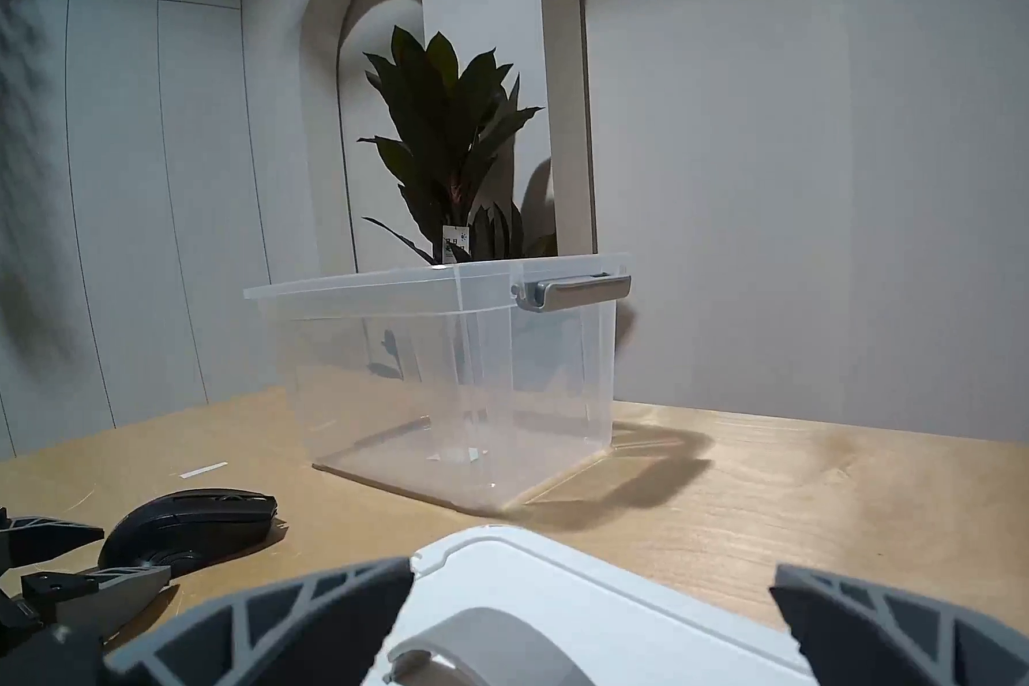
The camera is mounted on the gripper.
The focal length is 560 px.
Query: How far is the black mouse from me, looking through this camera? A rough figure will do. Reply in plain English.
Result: Somewhere near 32 centimetres.
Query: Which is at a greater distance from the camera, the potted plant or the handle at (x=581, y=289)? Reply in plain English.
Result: My answer is the potted plant.
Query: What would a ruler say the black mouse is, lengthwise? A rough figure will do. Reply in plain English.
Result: 11 centimetres.
